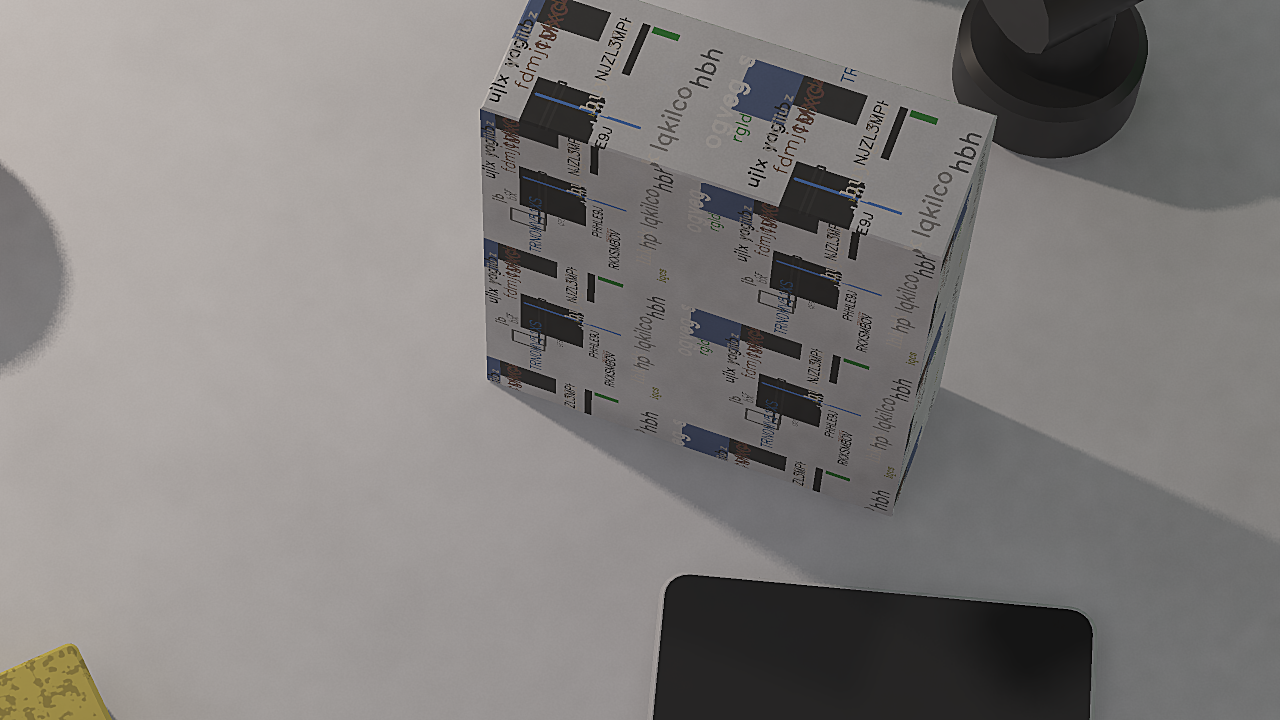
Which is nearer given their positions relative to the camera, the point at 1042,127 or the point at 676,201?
the point at 676,201

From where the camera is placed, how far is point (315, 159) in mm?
1446

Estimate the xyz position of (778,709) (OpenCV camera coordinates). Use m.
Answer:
(0.049, 0.124, 1.338)

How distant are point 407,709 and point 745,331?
0.611 feet

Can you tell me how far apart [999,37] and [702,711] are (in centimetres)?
29.2

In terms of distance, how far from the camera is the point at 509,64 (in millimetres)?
1235

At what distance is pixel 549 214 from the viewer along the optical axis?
50.16 inches

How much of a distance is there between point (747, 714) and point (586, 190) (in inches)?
8.26

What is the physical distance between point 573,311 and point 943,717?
196mm

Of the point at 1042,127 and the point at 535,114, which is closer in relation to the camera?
the point at 535,114

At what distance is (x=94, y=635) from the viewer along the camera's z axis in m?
1.354

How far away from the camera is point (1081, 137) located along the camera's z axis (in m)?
1.438

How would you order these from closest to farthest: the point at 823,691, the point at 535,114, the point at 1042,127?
1. the point at 535,114
2. the point at 823,691
3. the point at 1042,127

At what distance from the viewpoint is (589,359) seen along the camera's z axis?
53.48 inches

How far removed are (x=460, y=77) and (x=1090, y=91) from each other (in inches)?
9.61

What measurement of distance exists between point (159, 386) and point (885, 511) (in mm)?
274

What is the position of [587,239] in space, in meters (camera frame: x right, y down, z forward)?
(-0.018, -0.041, 1.280)

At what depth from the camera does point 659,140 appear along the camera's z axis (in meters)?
1.224

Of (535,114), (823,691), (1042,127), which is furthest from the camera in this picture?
(1042,127)

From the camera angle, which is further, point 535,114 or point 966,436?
point 966,436

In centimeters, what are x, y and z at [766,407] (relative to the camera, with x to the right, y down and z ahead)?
(4.5, 1.7, 134.1)

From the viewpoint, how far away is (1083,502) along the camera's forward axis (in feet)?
4.551

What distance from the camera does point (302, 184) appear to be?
1.441 metres
